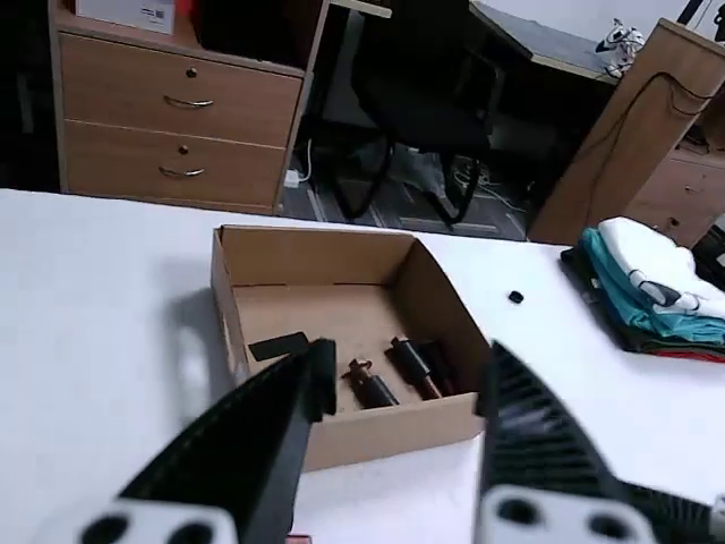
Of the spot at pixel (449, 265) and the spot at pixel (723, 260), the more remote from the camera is the spot at pixel (723, 260).
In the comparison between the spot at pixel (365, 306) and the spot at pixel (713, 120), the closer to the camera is the spot at pixel (365, 306).
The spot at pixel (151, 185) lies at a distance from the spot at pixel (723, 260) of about 120.3 inches.
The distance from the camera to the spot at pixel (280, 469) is 3.6 inches.
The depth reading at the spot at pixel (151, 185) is 44.9 inches.
